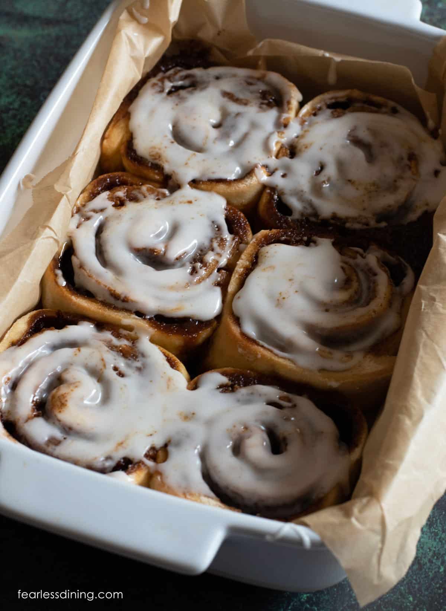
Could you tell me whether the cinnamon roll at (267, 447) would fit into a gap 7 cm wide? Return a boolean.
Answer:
false
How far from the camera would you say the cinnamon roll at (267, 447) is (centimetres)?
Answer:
46.6
